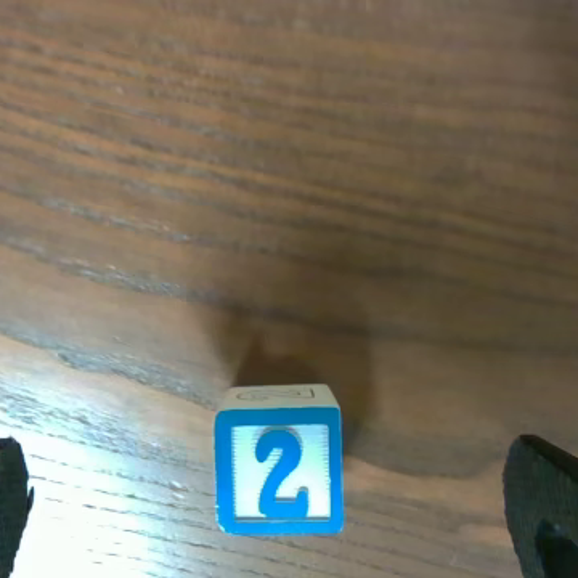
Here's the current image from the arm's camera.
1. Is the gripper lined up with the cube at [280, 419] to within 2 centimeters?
Yes
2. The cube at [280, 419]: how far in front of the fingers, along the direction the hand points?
I'd say 2.5 centimeters.
